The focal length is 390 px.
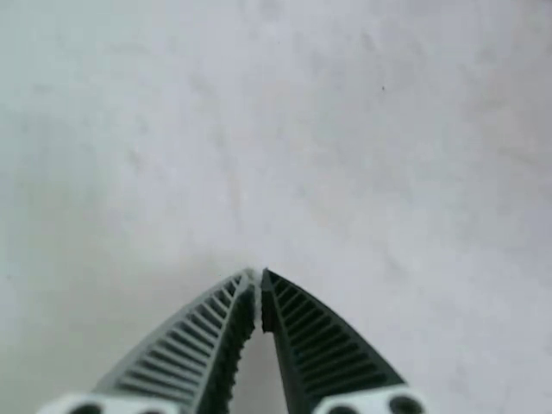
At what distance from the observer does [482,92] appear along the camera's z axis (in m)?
0.13

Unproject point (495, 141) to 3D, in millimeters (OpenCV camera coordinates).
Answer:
(76, -20, 132)

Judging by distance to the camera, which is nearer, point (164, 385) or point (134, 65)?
point (164, 385)

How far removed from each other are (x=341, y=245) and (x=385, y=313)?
0.03 metres

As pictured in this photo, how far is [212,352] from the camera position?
102mm

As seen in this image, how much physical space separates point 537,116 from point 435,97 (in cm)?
3.4

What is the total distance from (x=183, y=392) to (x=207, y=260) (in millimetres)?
53

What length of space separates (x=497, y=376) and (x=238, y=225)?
0.10 metres

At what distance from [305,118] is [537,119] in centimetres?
7.7

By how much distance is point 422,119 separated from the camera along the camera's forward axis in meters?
0.14

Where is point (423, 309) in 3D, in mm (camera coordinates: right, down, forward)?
(51, 35, 130)

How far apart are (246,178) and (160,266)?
0.04m

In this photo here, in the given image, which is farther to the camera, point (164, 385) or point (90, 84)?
point (90, 84)

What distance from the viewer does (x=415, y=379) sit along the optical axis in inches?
5.03

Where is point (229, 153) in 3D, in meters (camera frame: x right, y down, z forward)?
(-0.014, -0.018, 0.142)

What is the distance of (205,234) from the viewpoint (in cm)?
14.0

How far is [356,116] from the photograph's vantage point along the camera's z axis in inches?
5.42

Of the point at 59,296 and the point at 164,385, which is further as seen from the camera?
the point at 59,296

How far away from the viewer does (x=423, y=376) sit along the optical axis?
128mm

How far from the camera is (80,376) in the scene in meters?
0.14

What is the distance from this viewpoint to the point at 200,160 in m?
0.14
